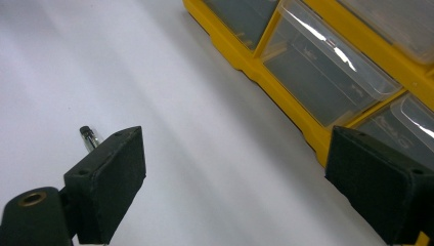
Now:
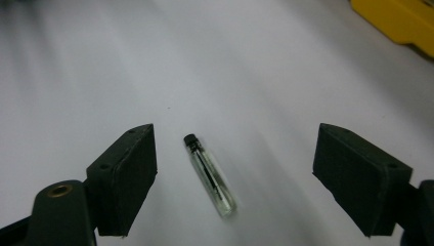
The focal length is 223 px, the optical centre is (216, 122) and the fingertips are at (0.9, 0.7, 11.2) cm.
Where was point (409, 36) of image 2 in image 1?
[239, 65]
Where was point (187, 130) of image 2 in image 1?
[83, 123]
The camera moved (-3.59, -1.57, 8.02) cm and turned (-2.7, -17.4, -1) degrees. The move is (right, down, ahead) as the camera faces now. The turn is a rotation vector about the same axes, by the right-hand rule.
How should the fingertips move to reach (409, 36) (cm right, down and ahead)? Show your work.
In image 1: (239, 65)
Lens distortion: small
Corrected for the turn = (239, 65) rotated by (2.7, 17.4, 1) degrees = (314, 49)
Parallax in x = 314 - 409 = -95 px
Pixels from centre = 314 - 216 = 98 px
Depth = (focal length * move right - pixels from centre * move ahead) / parallax = (223 * (-3.59) - 98 * 8.02) / (-95) = (-800.57 - 785.96) / (-95) = -1586.53 / (-95) = 16.7 cm
Right of the camera: about 14.6 cm
Down from the camera: about -6.5 cm
From the fingertips = (right, down, depth) - fingertips = (14.6, -6.5, 16.7) - (0.9, 0.7, 11.2) = (13.7, -7.2, 5.5) cm
If I closed now, would that point be between the fingertips? no
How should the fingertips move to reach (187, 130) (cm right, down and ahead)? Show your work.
In image 1: (83, 123)
Lens distortion: small
Corrected for the turn = (83, 123) rotated by (2.7, 17.4, 1) degrees = (163, 111)
Parallax in x = 163 - 187 = -24 px
Pixels from centre = 163 - 216 = -53 px
Depth = (focal length * move right - pixels from centre * move ahead) / parallax = (223 * (-3.59) - (-53) * 8.02) / (-24) = (-800.57 - (-425.06)) / (-24) = -375.51 / (-24) = 15.6 cm
Right of the camera = (x - centre x) * depth / focal length = (187 - 216) * 15.6 / 223 = -2.0 cm
Down from the camera = (y - centre y) * depth / focal length = (130 - 122) * 15.6 / 223 = 0.6 cm
From the fingertips = (right, down, depth) - fingertips = (-2.0, 0.6, 15.6) - (0.9, 0.7, 11.2) = (-2.9, -0.1, 4.4) cm
If I closed now, would that point be between the fingertips? no
